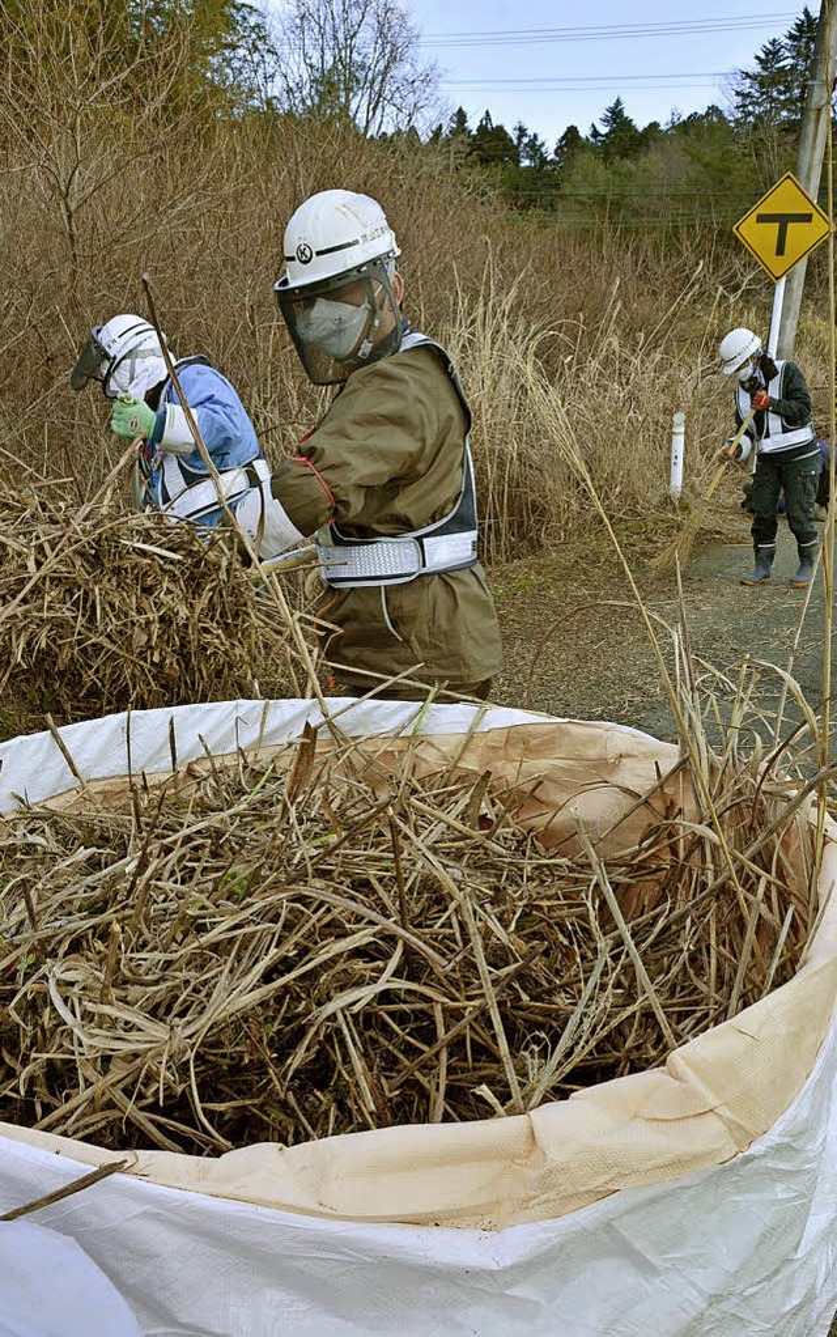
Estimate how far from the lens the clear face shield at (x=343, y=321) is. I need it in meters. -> 3.425
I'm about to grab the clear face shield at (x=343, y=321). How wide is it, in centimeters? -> 24.8
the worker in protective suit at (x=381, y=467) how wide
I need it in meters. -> 0.509
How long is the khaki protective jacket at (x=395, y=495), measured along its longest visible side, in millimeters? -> 725
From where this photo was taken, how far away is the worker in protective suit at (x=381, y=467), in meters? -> 3.201
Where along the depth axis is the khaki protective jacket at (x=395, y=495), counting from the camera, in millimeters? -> 3394
